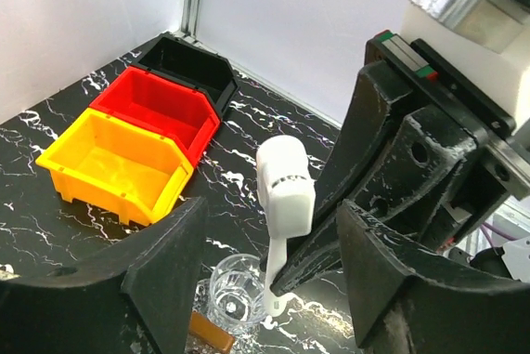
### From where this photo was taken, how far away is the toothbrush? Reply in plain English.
10.5 centimetres or so.

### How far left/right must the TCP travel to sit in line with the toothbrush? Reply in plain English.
About 0.5 centimetres right, I think.

